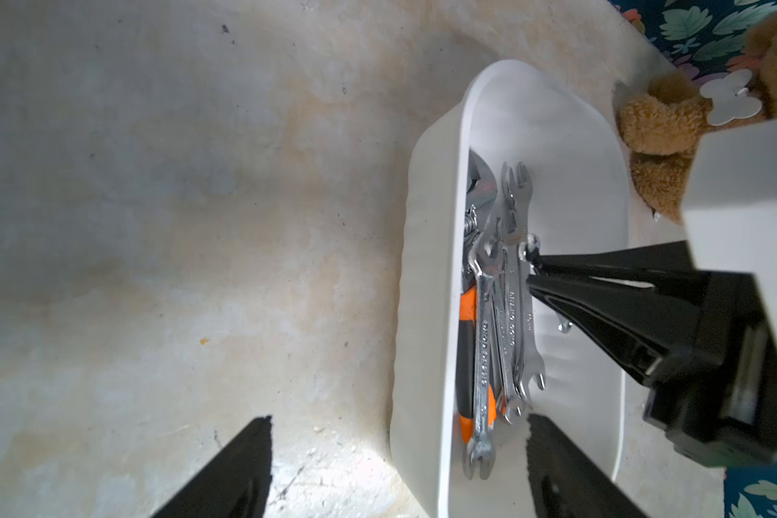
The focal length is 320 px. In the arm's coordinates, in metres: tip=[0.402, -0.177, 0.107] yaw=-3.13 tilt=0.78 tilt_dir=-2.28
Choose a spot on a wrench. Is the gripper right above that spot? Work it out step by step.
Wrench: at (517, 182)
Spot straight below the gripper: (318, 364)
Error right in the picture: about 0.150 m
Error up in the picture: about 0.113 m
Picture right, in the arm's axes = (cos(yaw), sin(yaw)) = (cos(-3.13), sin(-3.13)) = (-1.000, -0.012)
Picture up, in the arm's axes = (-sin(yaw), cos(yaw)) = (0.012, -1.000)
Move = error right * picture right + error up * picture up = 0.150 * (-1.000, -0.012) + 0.113 * (0.012, -1.000) = (-0.149, -0.115) m
New position = tip + move = (0.402, -0.177) + (-0.149, -0.115) = (0.253, -0.292) m
Length of the move = sqrt((-0.149)^2 + (-0.115)^2) = 0.188 m
Lined up (within 0.02 m)? 0.188 >= 0.02, so no
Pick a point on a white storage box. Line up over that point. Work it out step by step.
White storage box: at (517, 119)
Spot straight below the gripper: (318, 364)
Error right in the picture: about 0.111 m
Error up in the picture: about 0.139 m
Picture right, in the arm's axes = (cos(yaw), sin(yaw)) = (cos(-3.13), sin(-3.13)) = (-1.000, -0.012)
Picture up, in the arm's axes = (-sin(yaw), cos(yaw)) = (0.012, -1.000)
Move = error right * picture right + error up * picture up = 0.111 * (-1.000, -0.012) + 0.139 * (0.012, -1.000) = (-0.109, -0.140) m
New position = tip + move = (0.402, -0.177) + (-0.109, -0.140) = (0.293, -0.317) m
Length of the move = sqrt((-0.109)^2 + (-0.140)^2) = 0.177 m
Lined up to begin with (within 0.02 m)? 0.177 >= 0.02, so no
